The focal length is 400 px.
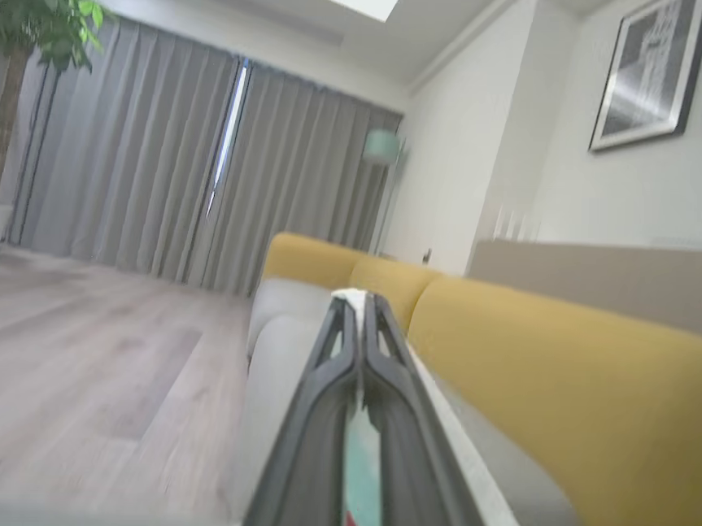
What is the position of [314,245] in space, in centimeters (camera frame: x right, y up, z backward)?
(-26.2, 12.8, -286.9)

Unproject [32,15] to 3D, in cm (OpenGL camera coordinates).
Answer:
(-191.7, 150.0, -235.5)

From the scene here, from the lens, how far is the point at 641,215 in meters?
1.41

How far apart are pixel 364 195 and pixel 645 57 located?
2.51 meters

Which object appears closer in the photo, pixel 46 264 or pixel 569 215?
pixel 569 215

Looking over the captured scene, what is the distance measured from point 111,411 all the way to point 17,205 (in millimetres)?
2929

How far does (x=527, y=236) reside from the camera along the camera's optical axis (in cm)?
198.2

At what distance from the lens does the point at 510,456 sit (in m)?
0.76

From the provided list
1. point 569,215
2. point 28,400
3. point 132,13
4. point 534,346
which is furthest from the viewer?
point 132,13

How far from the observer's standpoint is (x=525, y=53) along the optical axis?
1.97 m

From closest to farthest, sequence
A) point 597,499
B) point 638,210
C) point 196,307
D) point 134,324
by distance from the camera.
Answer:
point 597,499, point 638,210, point 134,324, point 196,307

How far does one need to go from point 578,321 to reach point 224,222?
3.16 meters

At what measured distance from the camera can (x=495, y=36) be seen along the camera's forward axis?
2334 millimetres

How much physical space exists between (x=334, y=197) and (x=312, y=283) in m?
1.18

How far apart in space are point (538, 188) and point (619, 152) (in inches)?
17.89

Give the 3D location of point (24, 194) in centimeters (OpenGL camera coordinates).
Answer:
(-263.4, 55.4, -317.9)

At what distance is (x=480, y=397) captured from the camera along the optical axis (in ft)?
3.58

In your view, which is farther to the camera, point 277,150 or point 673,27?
point 277,150

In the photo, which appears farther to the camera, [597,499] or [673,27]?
[673,27]

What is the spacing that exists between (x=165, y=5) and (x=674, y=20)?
3554mm

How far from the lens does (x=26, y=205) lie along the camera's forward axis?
10.456 feet

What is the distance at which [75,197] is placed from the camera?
3.27m

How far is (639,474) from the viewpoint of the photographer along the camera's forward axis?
25.53 inches
